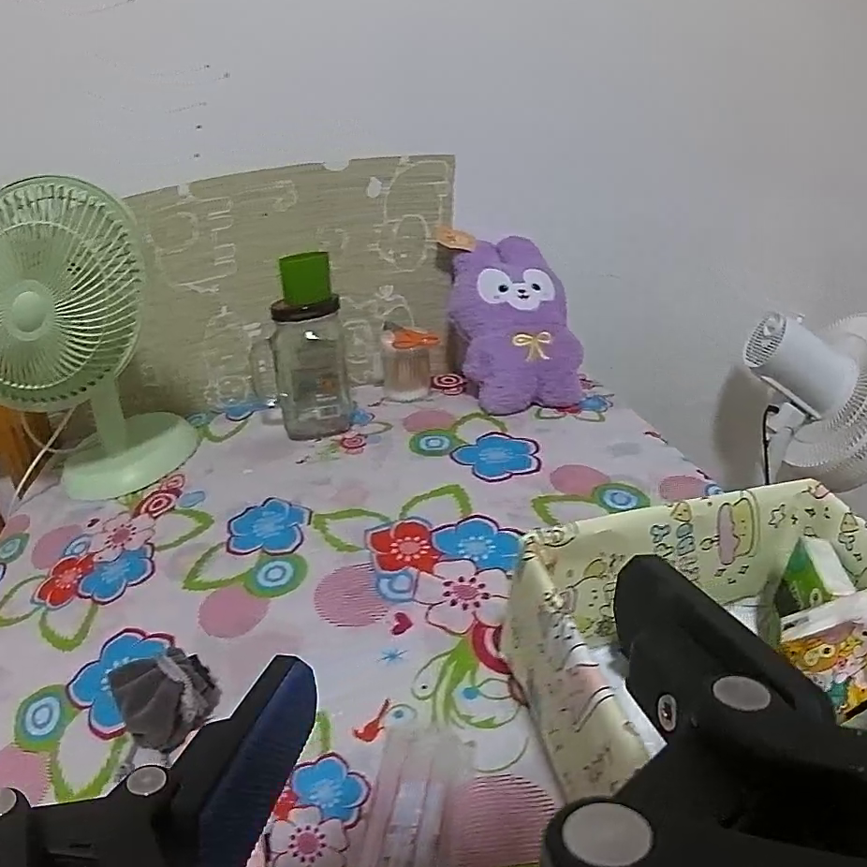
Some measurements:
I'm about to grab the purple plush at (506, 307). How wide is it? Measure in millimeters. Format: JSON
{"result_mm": 119}
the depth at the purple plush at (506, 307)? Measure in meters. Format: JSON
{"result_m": 0.599}
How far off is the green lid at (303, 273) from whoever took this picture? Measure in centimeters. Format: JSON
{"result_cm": 48.9}
